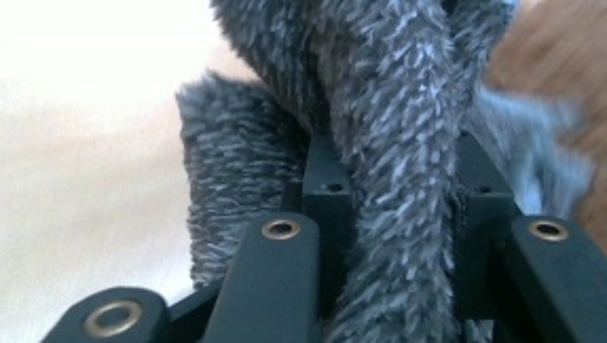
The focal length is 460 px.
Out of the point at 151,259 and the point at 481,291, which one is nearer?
the point at 481,291

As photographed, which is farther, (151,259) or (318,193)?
(151,259)

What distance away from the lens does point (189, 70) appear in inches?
10.01

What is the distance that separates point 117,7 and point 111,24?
0.016 metres

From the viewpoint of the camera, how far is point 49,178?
7.99 inches

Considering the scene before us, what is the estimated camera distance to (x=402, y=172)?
81mm

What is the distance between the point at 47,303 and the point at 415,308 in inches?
5.88

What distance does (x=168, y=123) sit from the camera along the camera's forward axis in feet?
0.757

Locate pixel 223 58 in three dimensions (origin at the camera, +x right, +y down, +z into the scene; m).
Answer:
(-0.044, -0.064, 0.265)

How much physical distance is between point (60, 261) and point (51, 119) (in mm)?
71

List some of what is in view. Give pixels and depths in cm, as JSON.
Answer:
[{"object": "grey fuzzy garment", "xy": [388, 125], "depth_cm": 8.4}]

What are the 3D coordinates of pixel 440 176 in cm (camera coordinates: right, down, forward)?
(2.5, 0.1, 8.1)

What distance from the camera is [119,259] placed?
0.188m

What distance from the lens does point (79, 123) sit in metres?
0.222

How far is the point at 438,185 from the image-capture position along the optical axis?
81 millimetres

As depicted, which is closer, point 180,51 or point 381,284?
point 381,284

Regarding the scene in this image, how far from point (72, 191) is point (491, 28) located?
0.175 m

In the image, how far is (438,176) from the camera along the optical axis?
3.19 inches
